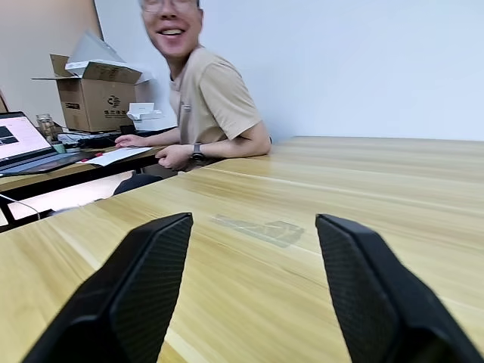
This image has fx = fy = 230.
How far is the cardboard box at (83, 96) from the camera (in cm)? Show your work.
Physical size ≈ 30.1 cm
Edges: (78, 129), (90, 61)
Size in pixels = sqrt((90 - 78)^2 + (129 - 61)^2) = 69 px
Distance = focal length * physical size / size in pixels = 230 * 30.1 / 69 = 100.3 cm
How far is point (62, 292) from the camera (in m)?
0.223
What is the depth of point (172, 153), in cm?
74.0
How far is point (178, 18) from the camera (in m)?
0.680
